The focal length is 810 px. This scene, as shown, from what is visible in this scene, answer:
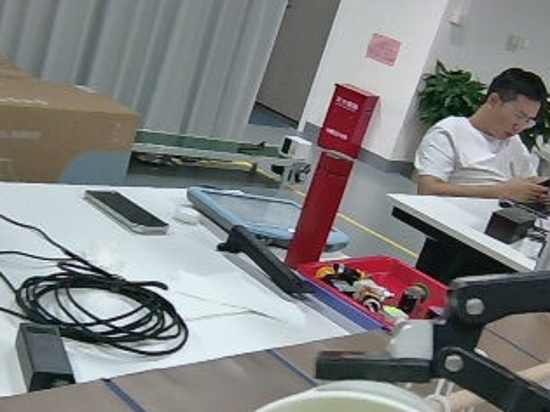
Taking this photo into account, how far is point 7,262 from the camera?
112.2 cm

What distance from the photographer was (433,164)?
116.09 inches

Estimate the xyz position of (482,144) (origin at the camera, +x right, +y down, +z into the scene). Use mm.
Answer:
(754, -224, 2969)

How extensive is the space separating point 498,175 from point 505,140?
0.148 metres

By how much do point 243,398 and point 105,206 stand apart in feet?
2.291

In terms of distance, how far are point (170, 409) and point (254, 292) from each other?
1.824ft

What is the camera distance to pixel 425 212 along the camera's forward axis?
233.4 centimetres

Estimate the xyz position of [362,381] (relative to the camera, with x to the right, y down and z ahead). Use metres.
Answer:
(0.027, 0.055, 0.250)

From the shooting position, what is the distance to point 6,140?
3004mm

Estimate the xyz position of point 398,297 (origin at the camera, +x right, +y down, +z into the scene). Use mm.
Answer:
(222, 164, 1444)

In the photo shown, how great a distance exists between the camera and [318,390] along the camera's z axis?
0.221 metres

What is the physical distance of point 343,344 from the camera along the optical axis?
1.030m

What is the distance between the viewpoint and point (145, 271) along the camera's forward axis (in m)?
1.243

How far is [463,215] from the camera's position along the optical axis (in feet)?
7.908

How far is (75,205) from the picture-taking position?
142.2 cm

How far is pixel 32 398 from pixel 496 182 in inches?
96.50
